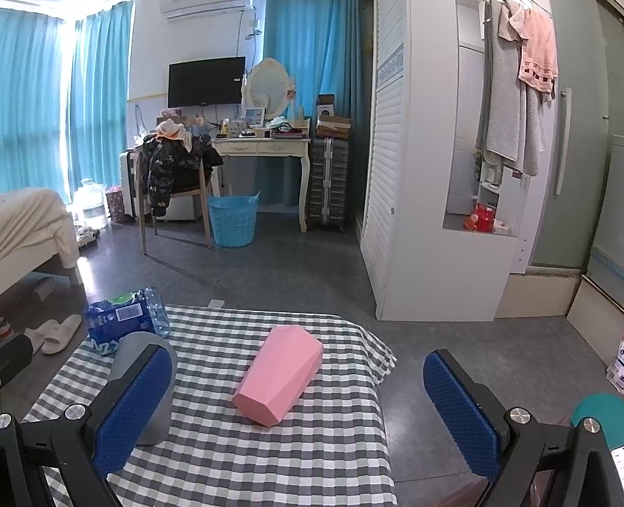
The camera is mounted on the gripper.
distance camera to the point at [478, 96]:
93.3 cm.
range delta the point at [122, 155] minus the point at [440, 111]:
125.2 cm.
measured depth of the point at [394, 211]:
111.4 cm.
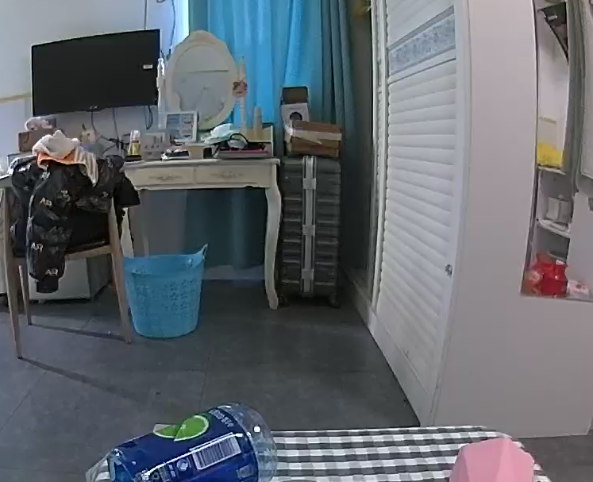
distance camera to the point at [206, 434]:
30.7 cm.
range delta the point at [336, 238] minus the point at [413, 155]:
73.0 cm.
measured depth of the point at [382, 26]:
182.8 cm.
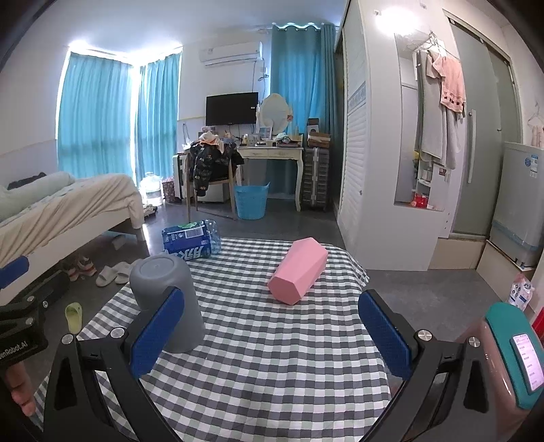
distance camera to the point at [149, 347]:
6.1 cm.
measured depth of the point at [270, 194]:
272.5 cm.
